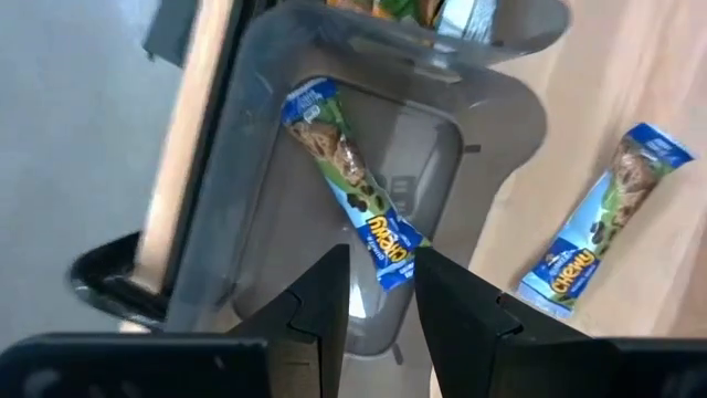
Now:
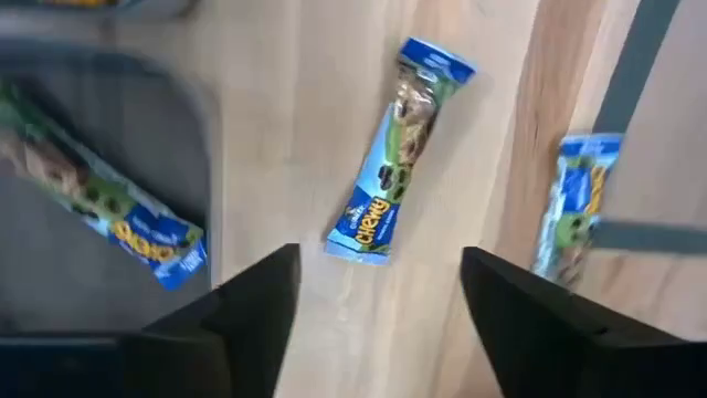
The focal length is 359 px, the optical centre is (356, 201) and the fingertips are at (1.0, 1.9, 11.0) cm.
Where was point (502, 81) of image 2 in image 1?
out of view
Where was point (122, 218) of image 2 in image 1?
[382, 214]
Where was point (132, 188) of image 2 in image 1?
[387, 195]
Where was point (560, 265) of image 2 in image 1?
out of view
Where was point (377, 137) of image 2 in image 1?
[584, 200]
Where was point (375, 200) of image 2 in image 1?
[583, 252]
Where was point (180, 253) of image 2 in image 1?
[407, 258]
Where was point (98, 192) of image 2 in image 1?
[373, 190]
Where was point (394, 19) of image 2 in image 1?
[618, 109]
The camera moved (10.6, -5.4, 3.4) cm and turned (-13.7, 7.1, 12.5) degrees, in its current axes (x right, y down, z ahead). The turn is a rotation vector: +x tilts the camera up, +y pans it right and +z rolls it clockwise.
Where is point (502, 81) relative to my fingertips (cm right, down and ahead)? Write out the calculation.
Same point in image 1: out of view, so can't triangulate
Depth by eye ≈ 22.8 cm
Right of the camera = (x - centre x) × depth / focal length = (502 - 356) × 22.8 / 359 = 9.3 cm
Down from the camera = (y - centre y) × depth / focal length = (81 - 201) × 22.8 / 359 = -7.6 cm
Offset = (right, down, depth) - fingertips = (9.3, -7.6, 22.8) - (1.0, 1.9, 11.0) = (8.3, -9.5, 11.8) cm
If I closed now, would that point be between the fingertips? no
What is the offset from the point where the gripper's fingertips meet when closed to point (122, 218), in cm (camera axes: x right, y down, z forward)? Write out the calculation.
Same point in image 1: (382, 214)
Lens distortion: small
Corrected for the turn = (382, 214) rotated by (13.7, -7.1, -12.5) degrees = (330, 127)
Shift in x = 330 - 122 = 208 px
Pixels from centre = 330 - 356 = -26 px
Depth = (focal length × move right - pixels from centre × move ahead) / shift = (359 × 10.6 - (-26) × 3.4) / 208 = (3805.4 - (-88.4)) / 208 = 3893.8 / 208 = 18.7 cm
Right of the camera = (x - centre x) × depth / focal length = (122 - 356) × 18.7 / 359 = -12.2 cm
Down from the camera = (y - centre y) × depth / focal length = (218 - 201) × 18.7 / 359 = 0.9 cm
Offset = (right, down, depth) - fingertips = (-12.2, 0.9, 18.7) - (1.0, 1.9, 11.0) = (-13.2, -1.0, 7.7) cm
If I closed now, would that point be between the fingertips? no
